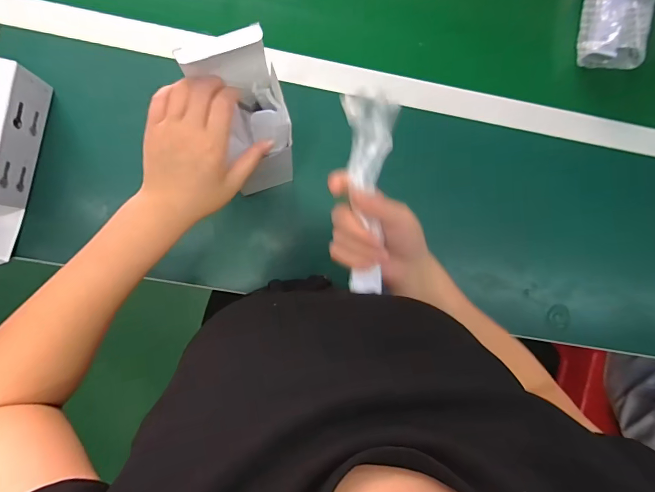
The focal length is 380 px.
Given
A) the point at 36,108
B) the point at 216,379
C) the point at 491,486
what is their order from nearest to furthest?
the point at 491,486 → the point at 216,379 → the point at 36,108

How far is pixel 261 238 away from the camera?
1.694 ft

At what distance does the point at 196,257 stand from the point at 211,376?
31.9cm

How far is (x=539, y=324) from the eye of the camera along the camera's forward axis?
561mm

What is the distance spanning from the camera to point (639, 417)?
0.746 m

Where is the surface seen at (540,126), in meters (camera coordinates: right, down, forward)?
(0.324, -0.182, 0.581)

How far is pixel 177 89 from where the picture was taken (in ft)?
0.983

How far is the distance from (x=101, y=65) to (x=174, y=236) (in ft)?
1.169

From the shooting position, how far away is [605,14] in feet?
1.735

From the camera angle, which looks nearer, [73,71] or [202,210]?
[202,210]

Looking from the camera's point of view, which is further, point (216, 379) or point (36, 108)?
point (36, 108)

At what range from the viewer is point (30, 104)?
0.464 meters

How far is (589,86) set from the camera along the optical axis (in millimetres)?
604

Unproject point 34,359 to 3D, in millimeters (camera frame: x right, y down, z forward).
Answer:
(-199, 77, 260)

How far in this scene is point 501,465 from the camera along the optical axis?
0.613 ft

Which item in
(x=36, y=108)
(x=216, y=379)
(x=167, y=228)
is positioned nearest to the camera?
(x=216, y=379)

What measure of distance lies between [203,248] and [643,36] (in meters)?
0.663

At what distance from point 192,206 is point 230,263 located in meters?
0.208

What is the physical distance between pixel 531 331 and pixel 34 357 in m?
0.596

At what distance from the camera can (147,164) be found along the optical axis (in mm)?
307

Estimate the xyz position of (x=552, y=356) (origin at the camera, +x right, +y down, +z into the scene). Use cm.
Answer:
(56.8, 27.8, 96.5)

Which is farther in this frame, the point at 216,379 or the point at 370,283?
the point at 370,283

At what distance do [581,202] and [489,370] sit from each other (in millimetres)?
511
